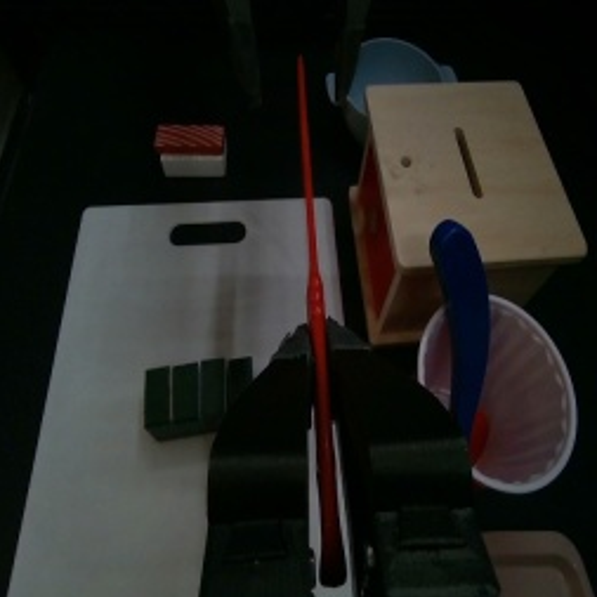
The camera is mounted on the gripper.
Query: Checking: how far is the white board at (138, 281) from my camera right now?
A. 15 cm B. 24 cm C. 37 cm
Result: C
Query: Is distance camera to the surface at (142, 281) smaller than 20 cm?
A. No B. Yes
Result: A
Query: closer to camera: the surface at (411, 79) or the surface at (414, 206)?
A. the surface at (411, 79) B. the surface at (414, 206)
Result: B
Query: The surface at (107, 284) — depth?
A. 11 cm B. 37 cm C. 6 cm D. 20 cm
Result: B
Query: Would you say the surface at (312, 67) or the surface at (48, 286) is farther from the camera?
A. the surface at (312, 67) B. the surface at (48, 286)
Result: A
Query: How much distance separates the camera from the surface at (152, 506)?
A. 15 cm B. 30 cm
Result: B
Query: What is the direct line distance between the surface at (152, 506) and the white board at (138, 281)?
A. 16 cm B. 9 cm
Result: A
